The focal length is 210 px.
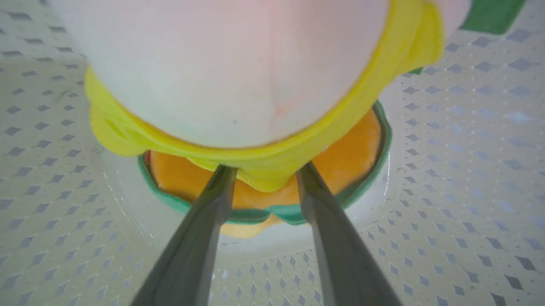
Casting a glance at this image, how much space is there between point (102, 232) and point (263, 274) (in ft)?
0.458

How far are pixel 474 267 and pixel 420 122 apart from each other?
0.320 feet

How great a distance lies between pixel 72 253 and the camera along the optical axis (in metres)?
0.140

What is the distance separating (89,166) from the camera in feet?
0.533

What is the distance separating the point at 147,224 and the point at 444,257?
24.5 cm

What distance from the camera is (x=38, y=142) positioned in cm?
12.8

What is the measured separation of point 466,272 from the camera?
0.122m

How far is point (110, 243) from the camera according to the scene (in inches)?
6.62

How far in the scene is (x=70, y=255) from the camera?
139mm

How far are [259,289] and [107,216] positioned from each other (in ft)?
0.470

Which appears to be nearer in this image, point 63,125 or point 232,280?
point 63,125

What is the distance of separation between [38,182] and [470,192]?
0.278m

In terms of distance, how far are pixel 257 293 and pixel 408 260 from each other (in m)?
0.123

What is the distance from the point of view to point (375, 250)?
17.7 cm

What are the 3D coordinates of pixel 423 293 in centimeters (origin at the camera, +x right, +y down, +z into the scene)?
(10.4, 9.9, 13.4)

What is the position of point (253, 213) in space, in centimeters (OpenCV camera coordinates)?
(-0.9, 3.6, 11.3)

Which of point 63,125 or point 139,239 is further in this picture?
point 139,239

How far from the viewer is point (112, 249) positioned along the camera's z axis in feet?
0.551

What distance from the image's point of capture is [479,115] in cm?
11.2

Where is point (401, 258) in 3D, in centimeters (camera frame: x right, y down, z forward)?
(10.3, 8.7, 15.9)

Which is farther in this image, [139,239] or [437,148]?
[139,239]
